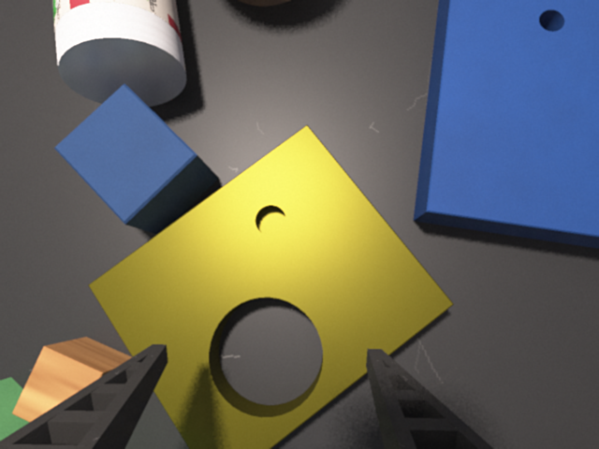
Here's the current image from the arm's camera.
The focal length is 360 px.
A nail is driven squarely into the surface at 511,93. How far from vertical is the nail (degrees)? 0
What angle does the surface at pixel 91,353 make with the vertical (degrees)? 0
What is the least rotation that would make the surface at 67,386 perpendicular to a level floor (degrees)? 90
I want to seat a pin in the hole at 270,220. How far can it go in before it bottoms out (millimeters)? 7
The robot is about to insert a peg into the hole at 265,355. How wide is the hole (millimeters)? 46
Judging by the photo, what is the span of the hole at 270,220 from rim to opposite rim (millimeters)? 13
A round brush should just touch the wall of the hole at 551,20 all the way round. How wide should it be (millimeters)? 10
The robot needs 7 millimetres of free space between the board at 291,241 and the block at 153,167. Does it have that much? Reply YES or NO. NO
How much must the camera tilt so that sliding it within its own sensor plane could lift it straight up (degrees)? 80
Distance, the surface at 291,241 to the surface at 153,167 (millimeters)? 62
